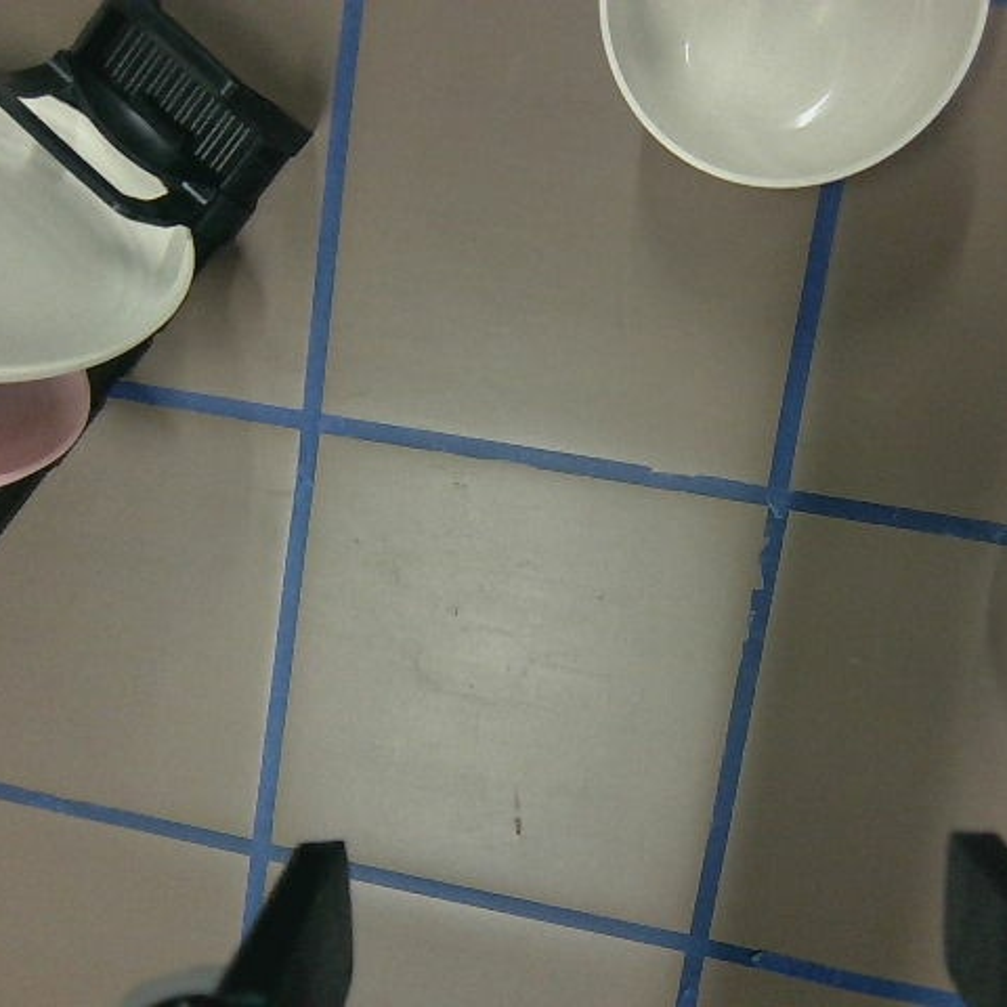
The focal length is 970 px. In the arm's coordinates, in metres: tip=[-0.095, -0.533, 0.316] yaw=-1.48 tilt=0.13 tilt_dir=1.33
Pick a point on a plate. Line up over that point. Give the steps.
Plate: at (22, 282)
Spot straight below the gripper: (679, 574)
Gap right in the image ≈ -0.288 m
Gap up in the image ≈ 0.145 m
Image right, in the arm's axes = (cos(yaw), sin(yaw)) = (cos(-1.48), sin(-1.48)) = (0.091, -0.996)
Image up, in the arm's axes = (-sin(yaw), cos(yaw)) = (0.996, 0.091)
Move = gap right * image right + gap up * image up = -0.288 * (0.091, -0.996) + 0.145 * (0.996, 0.091) = (0.118, 0.300) m
Target = tip + move = (-0.095, -0.533) + (0.118, 0.300) = (0.023, -0.233) m
Length of the move = sqrt(0.118^2 + 0.300^2) = 0.322 m
Lined up before moving (within 0.02 m)? 0.322 >= 0.02, so no
